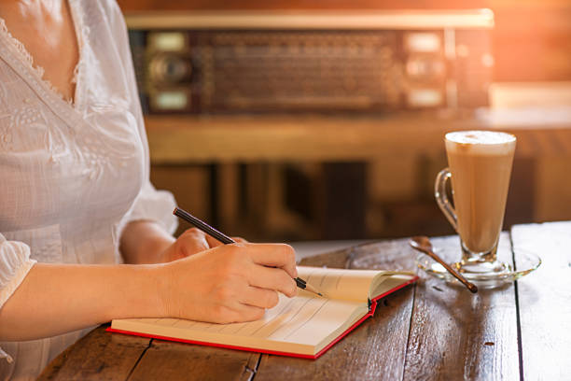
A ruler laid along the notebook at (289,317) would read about 27.1 cm.
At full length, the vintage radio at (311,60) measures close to 66.3 cm.
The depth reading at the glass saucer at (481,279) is 106.1 cm.
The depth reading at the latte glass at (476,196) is 107.1 cm.
